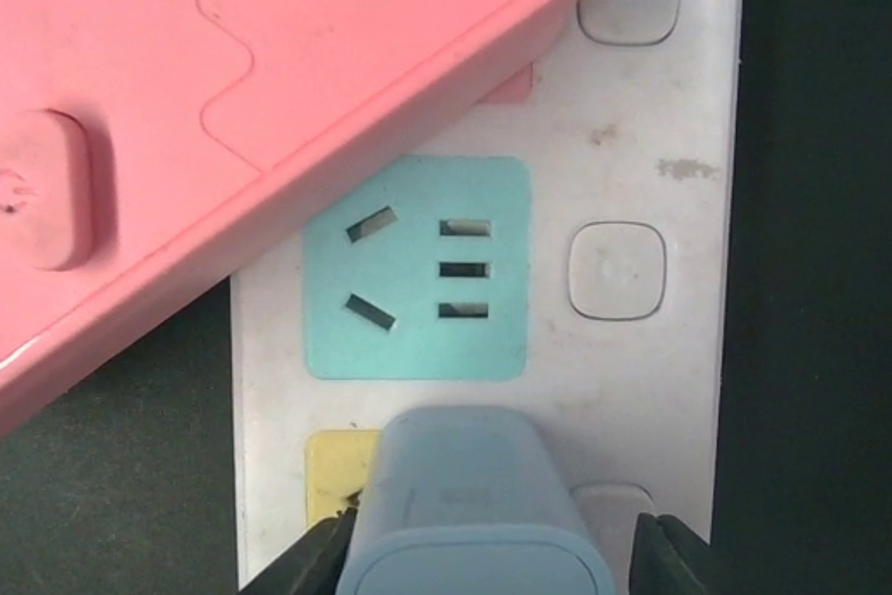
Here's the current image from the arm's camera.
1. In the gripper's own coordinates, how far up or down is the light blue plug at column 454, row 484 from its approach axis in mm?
Around 21 millimetres up, I think.
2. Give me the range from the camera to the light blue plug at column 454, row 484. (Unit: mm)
77 millimetres.
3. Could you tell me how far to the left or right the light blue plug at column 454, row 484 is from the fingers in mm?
6 millimetres to the left or so.
